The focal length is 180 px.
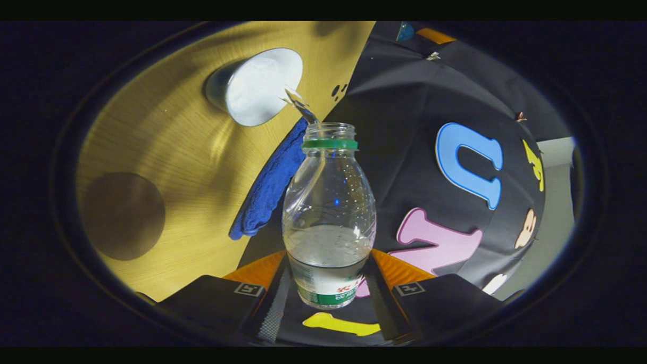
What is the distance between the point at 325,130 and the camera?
0.096 m

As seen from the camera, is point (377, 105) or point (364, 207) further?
point (377, 105)

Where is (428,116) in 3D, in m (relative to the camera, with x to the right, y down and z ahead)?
(0.330, -0.240, 0.429)

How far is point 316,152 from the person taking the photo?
98 millimetres

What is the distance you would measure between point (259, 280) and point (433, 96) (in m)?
0.627

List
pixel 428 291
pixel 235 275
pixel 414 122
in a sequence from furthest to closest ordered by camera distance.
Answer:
pixel 414 122 > pixel 235 275 > pixel 428 291

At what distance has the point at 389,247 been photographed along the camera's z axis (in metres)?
0.427

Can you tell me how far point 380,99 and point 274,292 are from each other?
57.3 centimetres

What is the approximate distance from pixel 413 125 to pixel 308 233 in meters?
0.520

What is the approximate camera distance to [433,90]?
37.9 centimetres

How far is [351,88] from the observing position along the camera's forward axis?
46.7cm

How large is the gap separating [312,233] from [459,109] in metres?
0.612

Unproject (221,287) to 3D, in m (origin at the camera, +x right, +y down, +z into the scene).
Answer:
(-0.055, 0.063, 0.061)

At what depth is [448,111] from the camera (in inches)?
15.41

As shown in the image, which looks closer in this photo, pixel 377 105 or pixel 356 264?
pixel 356 264

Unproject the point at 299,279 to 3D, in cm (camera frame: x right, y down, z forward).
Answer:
(-1.9, 8.5, 11.0)

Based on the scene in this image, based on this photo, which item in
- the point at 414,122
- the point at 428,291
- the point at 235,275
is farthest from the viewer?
the point at 414,122

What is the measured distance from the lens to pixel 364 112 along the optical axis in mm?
490

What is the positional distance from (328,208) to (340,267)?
47mm

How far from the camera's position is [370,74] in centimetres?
42.5

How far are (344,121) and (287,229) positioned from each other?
1.631 ft

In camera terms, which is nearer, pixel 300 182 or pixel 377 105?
pixel 300 182

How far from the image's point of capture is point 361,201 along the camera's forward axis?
9.6 centimetres
